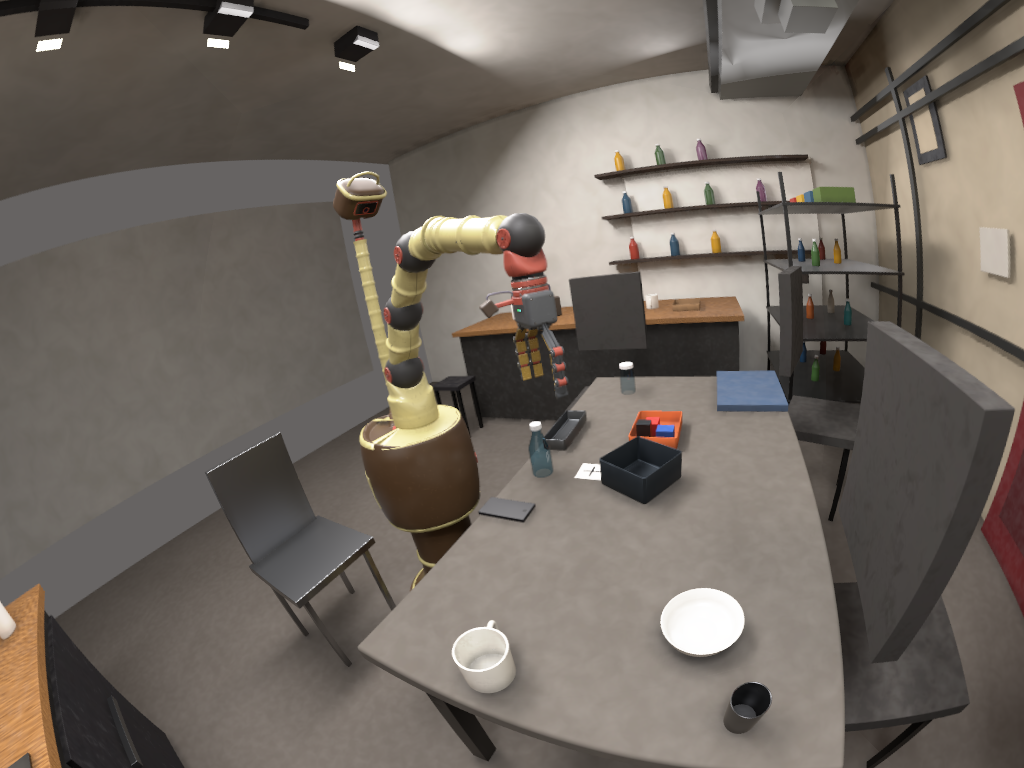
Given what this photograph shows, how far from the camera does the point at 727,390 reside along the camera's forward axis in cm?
155.2

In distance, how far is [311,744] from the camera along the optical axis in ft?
3.096

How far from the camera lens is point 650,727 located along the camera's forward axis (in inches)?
17.44

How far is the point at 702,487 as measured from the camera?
3.387 feet

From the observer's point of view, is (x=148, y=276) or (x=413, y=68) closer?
(x=413, y=68)

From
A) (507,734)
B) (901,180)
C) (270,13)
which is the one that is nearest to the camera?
(507,734)

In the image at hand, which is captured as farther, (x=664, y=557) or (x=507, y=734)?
(x=507, y=734)

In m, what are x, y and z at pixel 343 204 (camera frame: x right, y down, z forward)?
(-0.565, -0.602, 1.168)

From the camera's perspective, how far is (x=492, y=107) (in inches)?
136.05

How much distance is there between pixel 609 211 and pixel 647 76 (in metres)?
1.490

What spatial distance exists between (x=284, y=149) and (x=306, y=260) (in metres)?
2.760

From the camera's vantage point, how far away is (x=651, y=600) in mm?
710

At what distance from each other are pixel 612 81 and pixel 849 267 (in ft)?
9.073

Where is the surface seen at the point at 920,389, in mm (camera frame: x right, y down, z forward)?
(623, 8, 382)

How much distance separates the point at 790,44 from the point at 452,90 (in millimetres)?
2768

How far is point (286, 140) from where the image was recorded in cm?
290.1

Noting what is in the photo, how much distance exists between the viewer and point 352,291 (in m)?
6.520

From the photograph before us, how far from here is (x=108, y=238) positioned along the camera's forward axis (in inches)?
110.87

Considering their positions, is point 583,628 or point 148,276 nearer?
point 583,628

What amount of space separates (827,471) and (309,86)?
4436 millimetres

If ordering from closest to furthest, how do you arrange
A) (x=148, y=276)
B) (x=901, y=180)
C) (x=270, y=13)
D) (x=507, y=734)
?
(x=507, y=734), (x=270, y=13), (x=901, y=180), (x=148, y=276)

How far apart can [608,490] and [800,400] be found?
1.562 metres

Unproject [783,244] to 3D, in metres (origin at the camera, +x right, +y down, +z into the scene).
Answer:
(2.504, -1.286, 2.945)
